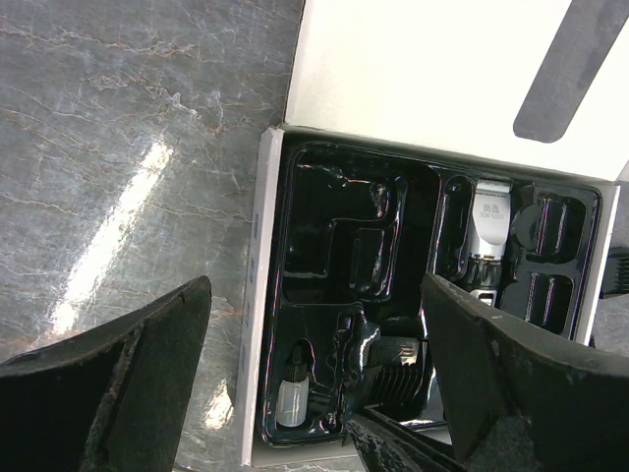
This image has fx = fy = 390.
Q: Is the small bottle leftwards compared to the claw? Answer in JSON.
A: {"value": true}
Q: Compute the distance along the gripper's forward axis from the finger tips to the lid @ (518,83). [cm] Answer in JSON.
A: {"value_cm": 13.6}
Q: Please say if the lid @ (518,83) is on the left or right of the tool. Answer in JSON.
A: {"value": "right"}
